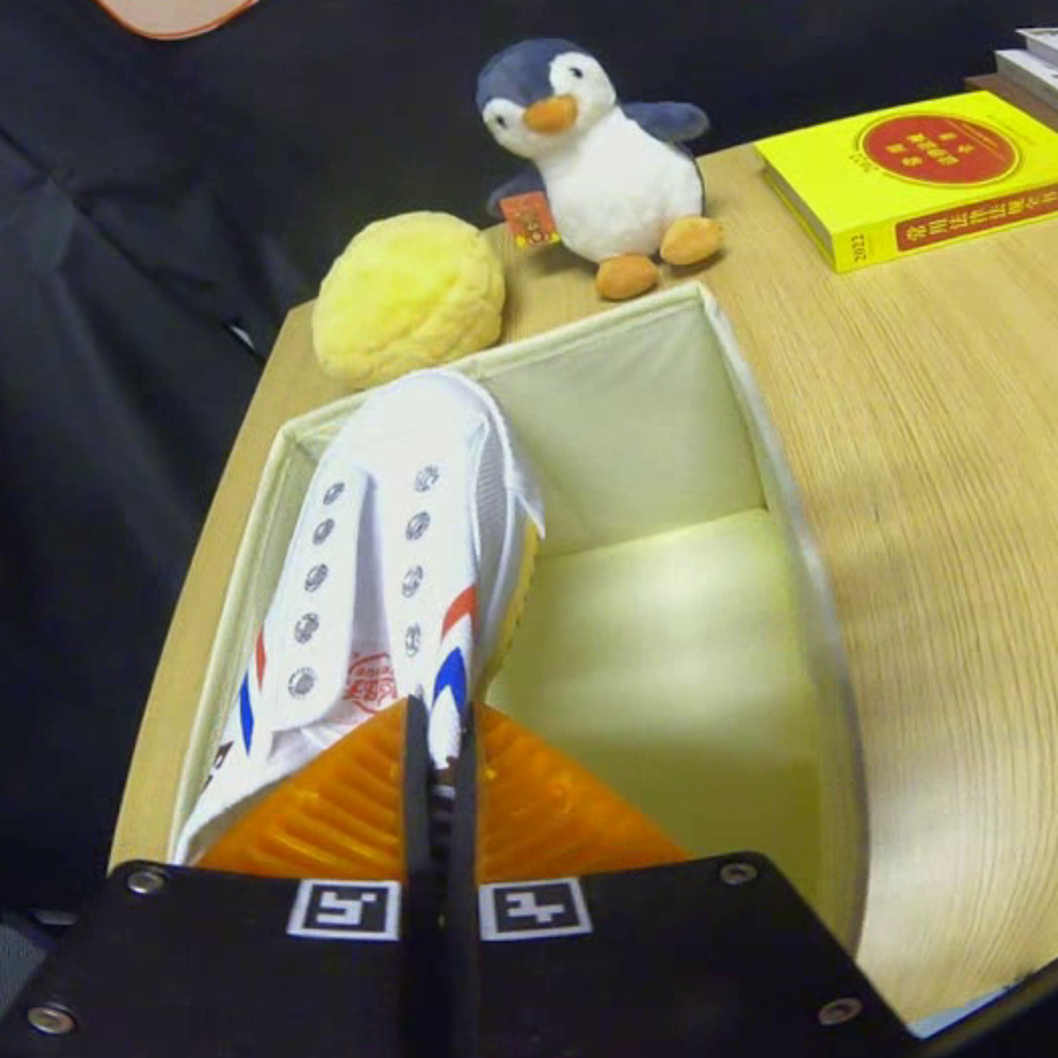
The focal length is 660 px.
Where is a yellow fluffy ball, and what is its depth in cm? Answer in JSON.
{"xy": [408, 295], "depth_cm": 46.9}
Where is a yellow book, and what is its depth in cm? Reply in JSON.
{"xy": [927, 174], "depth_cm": 35.4}
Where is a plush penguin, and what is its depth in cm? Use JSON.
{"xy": [600, 170], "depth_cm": 44.0}
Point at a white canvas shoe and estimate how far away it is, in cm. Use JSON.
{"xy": [378, 574], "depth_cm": 16.4}
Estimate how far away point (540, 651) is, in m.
0.331
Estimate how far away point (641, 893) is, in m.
0.062
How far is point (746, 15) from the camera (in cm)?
49.8
